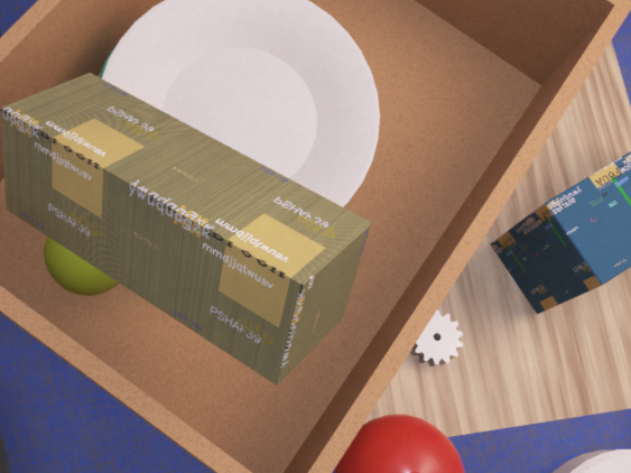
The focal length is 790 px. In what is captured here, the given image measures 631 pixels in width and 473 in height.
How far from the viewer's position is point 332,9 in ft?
2.070

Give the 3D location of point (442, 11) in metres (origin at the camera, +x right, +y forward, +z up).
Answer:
(0.102, 0.636, 0.182)

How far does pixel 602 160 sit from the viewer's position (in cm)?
63.1

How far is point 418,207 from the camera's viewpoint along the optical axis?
1.948 ft

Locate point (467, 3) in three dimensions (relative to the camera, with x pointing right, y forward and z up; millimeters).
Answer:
(118, 611, 180)

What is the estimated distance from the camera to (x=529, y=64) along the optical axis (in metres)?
0.626

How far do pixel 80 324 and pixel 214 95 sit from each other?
181 mm

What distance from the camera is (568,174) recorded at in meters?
0.623

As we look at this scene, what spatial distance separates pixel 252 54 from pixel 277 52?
0.056ft

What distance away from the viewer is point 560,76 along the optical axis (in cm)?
54.7

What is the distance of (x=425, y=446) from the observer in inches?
18.79

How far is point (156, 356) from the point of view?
0.535 meters

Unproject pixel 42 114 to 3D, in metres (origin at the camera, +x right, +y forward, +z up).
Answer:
(-0.147, 0.419, 0.065)

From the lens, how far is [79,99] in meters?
0.438
